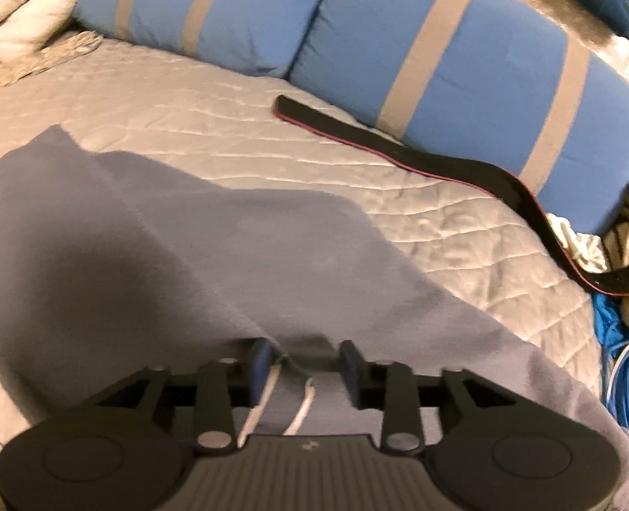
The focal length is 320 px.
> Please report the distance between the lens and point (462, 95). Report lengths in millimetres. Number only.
373
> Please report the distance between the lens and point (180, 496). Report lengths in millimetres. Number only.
38
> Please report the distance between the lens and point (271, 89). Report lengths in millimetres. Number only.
440
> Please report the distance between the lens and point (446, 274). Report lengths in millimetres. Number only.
268
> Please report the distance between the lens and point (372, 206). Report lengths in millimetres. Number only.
317
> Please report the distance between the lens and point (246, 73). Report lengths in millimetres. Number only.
468
